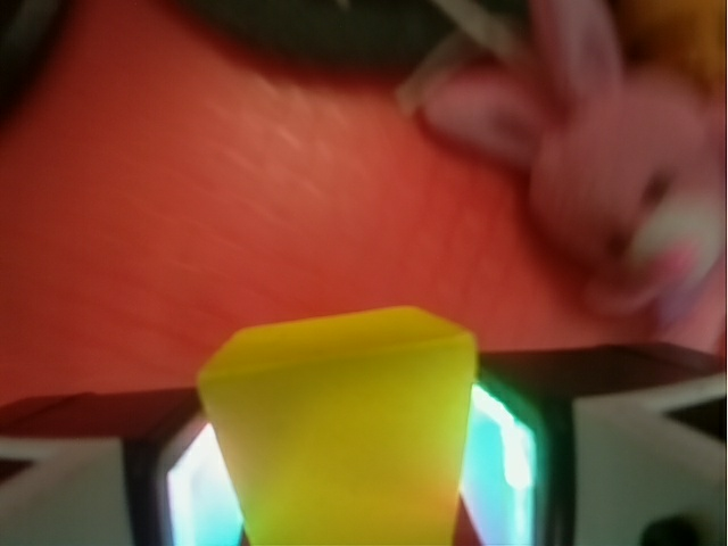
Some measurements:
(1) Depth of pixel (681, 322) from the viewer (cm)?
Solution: 7.3 cm
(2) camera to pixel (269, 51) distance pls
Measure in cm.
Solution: 7.7 cm
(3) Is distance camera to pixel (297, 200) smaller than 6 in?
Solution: yes
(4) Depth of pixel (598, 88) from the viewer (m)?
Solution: 0.062 m
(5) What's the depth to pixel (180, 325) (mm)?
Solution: 81 mm
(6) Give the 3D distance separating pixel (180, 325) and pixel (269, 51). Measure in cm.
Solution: 6.1 cm
